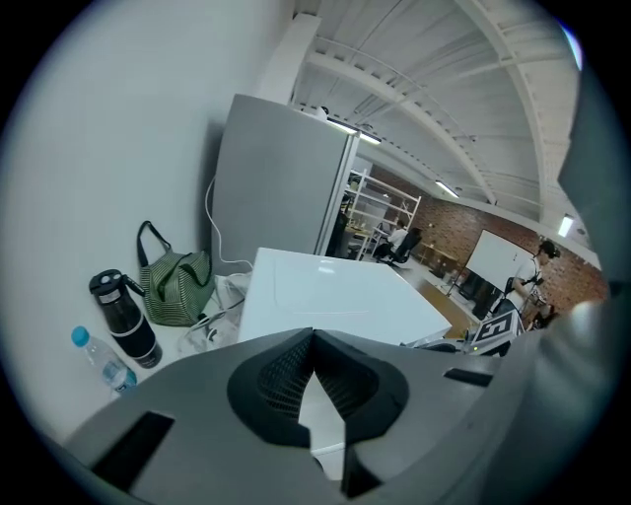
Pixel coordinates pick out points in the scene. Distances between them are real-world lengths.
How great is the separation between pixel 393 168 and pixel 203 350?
4.505 metres

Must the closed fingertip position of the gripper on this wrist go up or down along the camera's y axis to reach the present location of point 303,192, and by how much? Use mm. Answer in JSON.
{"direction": "up", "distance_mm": 291}

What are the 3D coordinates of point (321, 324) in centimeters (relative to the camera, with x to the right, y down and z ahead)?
(0.9, 11.1, 20.2)

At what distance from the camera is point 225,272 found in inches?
24.09

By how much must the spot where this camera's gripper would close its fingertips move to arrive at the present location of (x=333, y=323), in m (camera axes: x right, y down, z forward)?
(0.019, 0.059, 0.100)

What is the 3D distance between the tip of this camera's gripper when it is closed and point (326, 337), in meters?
0.025

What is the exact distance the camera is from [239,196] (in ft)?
1.760

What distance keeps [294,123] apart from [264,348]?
2.275 feet

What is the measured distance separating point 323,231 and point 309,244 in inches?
3.65

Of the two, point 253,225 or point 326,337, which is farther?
point 253,225

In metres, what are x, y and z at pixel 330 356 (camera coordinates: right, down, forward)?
(0.009, 0.065, 0.077)

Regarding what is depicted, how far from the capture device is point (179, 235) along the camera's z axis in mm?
436

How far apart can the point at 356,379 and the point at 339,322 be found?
165 mm

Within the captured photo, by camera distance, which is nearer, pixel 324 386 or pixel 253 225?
pixel 324 386

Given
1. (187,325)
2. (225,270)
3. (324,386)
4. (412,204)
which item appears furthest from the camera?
(412,204)

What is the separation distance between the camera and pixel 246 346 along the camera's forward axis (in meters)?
0.068

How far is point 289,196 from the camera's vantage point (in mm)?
596

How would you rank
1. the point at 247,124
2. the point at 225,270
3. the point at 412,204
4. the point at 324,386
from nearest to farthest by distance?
the point at 324,386 < the point at 247,124 < the point at 225,270 < the point at 412,204

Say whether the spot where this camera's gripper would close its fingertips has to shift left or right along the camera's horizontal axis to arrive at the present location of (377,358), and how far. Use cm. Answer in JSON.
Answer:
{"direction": "right", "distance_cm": 2.1}

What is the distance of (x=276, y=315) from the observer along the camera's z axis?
19.8 centimetres

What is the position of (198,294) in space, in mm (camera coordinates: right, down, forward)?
(-339, 133, 357)

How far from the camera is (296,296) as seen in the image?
242 mm

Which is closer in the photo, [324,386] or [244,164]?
[324,386]

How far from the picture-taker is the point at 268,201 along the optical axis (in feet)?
1.898

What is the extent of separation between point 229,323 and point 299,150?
661 mm

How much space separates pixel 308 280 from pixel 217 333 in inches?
11.80

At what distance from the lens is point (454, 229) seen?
3.510 meters
